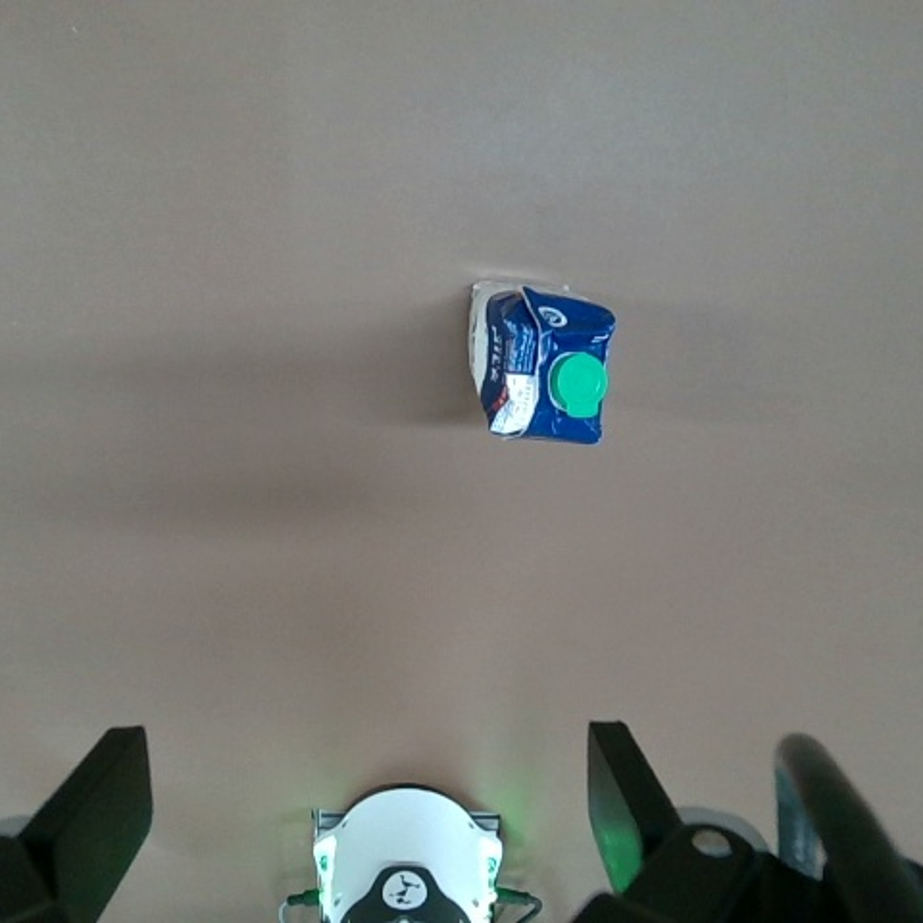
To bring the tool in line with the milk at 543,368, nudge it right.
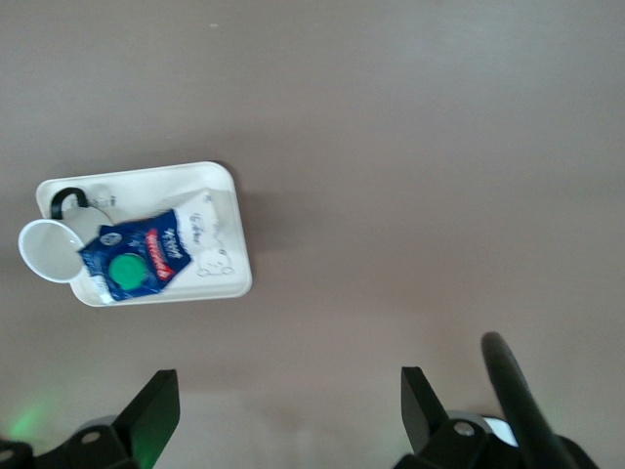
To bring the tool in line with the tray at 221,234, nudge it left.
